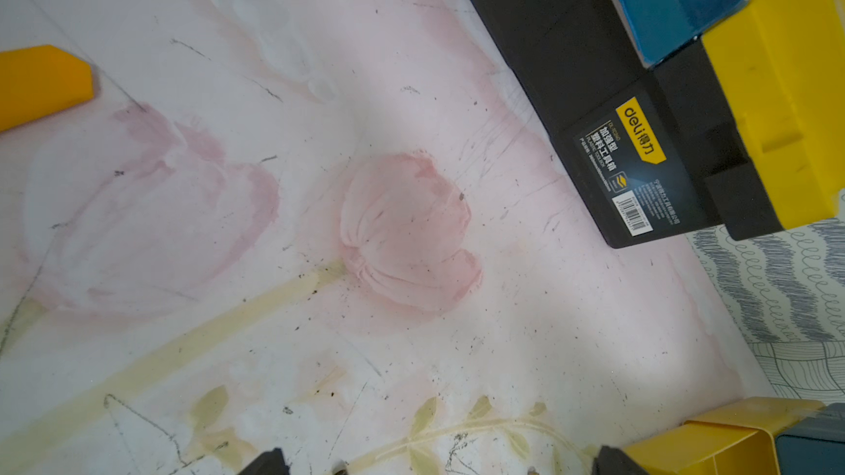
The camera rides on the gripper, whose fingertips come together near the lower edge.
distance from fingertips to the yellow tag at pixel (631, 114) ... 289 millimetres
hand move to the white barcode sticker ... right by 175 millimetres, up by 11 millimetres, forward by 242 millimetres
